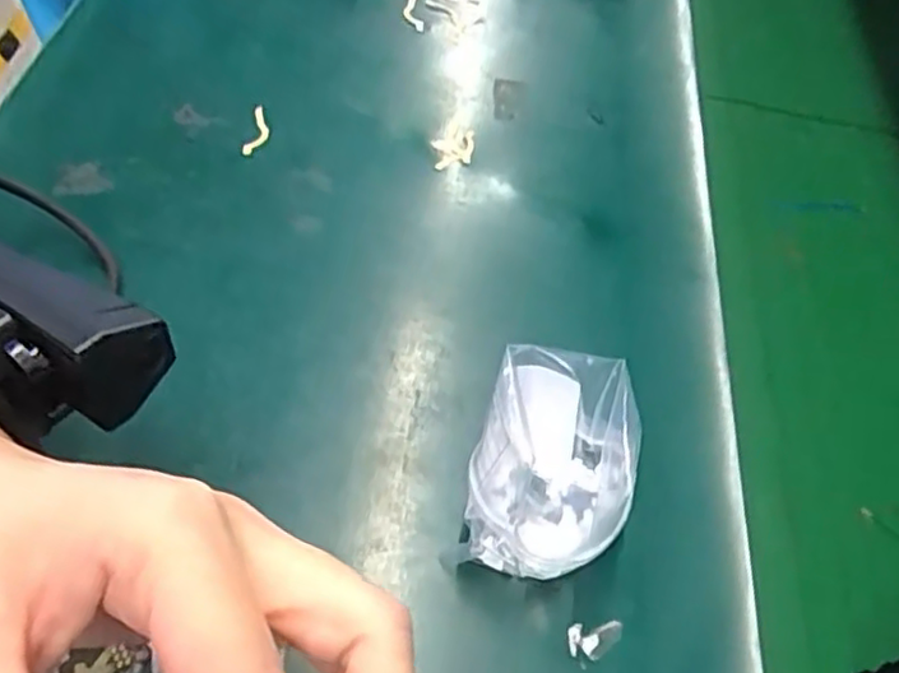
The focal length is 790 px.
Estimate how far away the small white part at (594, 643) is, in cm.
27.5
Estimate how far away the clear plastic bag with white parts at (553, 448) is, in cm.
27.8
